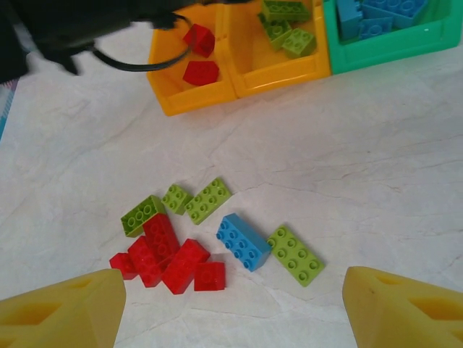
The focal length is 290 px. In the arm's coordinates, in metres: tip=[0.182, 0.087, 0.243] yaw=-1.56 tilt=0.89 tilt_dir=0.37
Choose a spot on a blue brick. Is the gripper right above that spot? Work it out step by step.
Blue brick: at (249, 248)
Going straight down, the gripper lands at: (326, 280)
Error right in the picture ≈ -0.074 m
Error up in the picture ≈ 0.035 m
Picture right, in the arm's axes = (cos(yaw), sin(yaw)) = (cos(-1.56), sin(-1.56)) = (0.011, -1.000)
Picture up, in the arm's axes = (-sin(yaw), cos(yaw)) = (1.000, 0.011)
Move = error right * picture right + error up * picture up = -0.074 * (0.011, -1.000) + 0.035 * (1.000, 0.011) = (0.034, 0.074) m
Target = tip + move = (0.182, 0.087) + (0.034, 0.074) = (0.216, 0.161) m
Distance to move = sqrt(0.034^2 + 0.074^2) = 0.081 m
Lined up (within 0.02 m)? 0.081 >= 0.02, so no
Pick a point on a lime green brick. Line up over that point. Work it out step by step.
Lime green brick: at (152, 206)
Going straight down, the gripper lands at: (326, 280)
Error right in the picture ≈ -0.226 m
Error up in the picture ≈ 0.103 m
Picture right, in the arm's axes = (cos(yaw), sin(yaw)) = (cos(-1.56), sin(-1.56)) = (0.011, -1.000)
Picture up, in the arm's axes = (-sin(yaw), cos(yaw)) = (1.000, 0.011)
Move = error right * picture right + error up * picture up = -0.226 * (0.011, -1.000) + 0.103 * (1.000, 0.011) = (0.101, 0.227) m
Target = tip + move = (0.182, 0.087) + (0.101, 0.227) = (0.283, 0.314) m
Distance to move = sqrt(0.101^2 + 0.227^2) = 0.248 m
Lined up before the move (within 0.02 m)? 0.248 >= 0.02, so no
